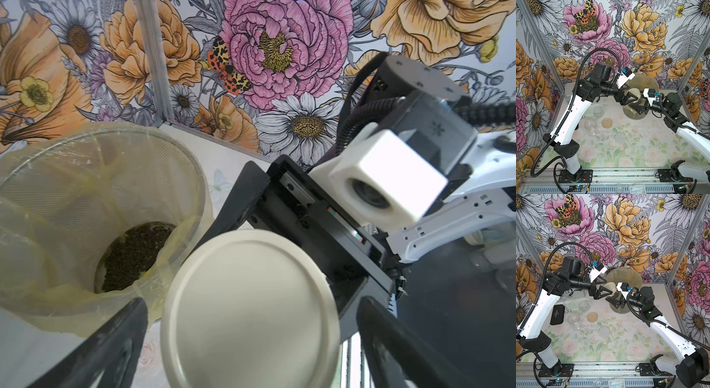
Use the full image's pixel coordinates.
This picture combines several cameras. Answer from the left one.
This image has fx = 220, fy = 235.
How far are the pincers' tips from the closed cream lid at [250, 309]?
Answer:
0.3 cm
